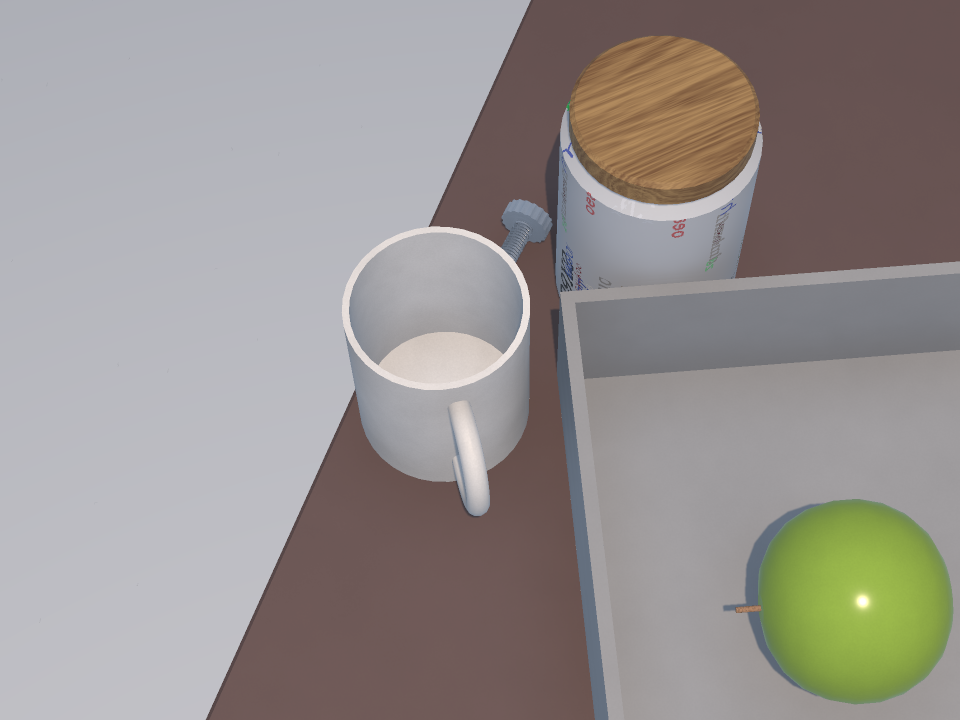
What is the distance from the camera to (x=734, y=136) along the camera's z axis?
2.281ft

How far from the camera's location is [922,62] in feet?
2.900

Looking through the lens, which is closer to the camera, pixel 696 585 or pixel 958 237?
pixel 696 585

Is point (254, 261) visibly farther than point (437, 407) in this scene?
Yes

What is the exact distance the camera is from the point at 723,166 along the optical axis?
0.688 metres

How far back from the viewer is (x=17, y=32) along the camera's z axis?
1.701 m

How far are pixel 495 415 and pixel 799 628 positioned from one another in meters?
0.158

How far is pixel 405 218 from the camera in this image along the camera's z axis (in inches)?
62.48

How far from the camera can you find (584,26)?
90.0 centimetres

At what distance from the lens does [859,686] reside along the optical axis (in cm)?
67.1

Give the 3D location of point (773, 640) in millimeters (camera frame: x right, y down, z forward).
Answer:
(118, 113, 688)

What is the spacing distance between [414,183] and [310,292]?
15.0cm

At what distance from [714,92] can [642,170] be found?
0.163 feet

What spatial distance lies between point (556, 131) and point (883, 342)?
199 mm

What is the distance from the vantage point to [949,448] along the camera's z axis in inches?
30.58

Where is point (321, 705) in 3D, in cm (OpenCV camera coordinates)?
(-6.8, 14.8, 73.0)
